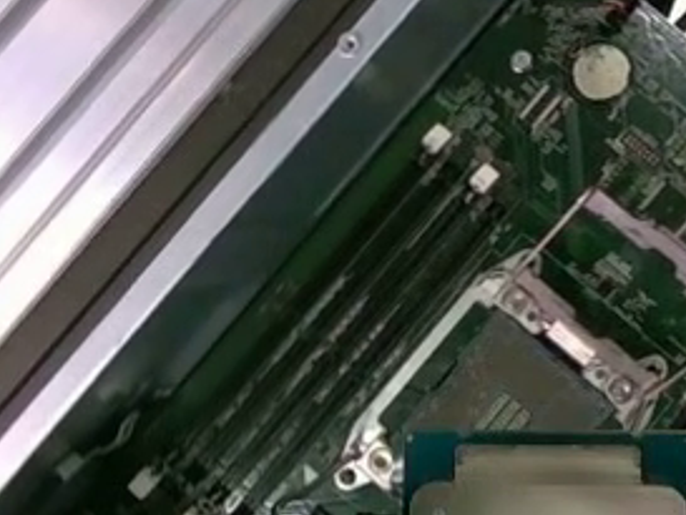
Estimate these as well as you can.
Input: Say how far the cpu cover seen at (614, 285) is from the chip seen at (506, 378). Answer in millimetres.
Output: 48 millimetres
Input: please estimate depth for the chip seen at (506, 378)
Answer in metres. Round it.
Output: 0.34 metres
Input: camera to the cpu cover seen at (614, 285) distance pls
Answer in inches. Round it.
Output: 13 inches
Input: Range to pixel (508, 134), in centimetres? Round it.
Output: 34 centimetres
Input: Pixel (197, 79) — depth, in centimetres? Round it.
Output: 38 centimetres
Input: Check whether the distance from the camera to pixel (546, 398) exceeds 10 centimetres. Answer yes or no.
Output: yes
